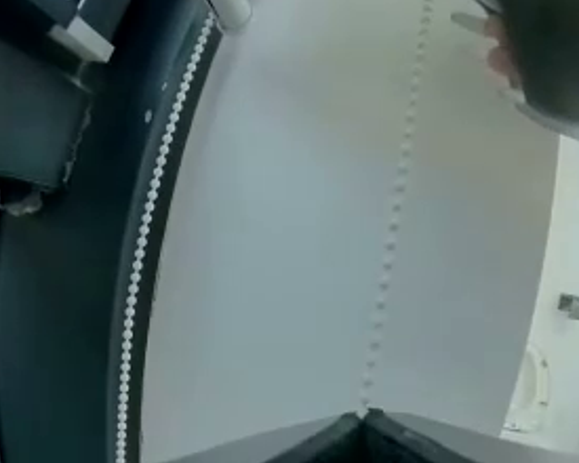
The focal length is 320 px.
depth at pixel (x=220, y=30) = 20.1 cm
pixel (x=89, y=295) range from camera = 17.4 cm
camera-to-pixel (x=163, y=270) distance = 19.6 cm
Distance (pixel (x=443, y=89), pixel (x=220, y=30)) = 15.1 cm
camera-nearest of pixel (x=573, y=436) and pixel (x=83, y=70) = pixel (x=83, y=70)
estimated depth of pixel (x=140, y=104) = 17.5 cm
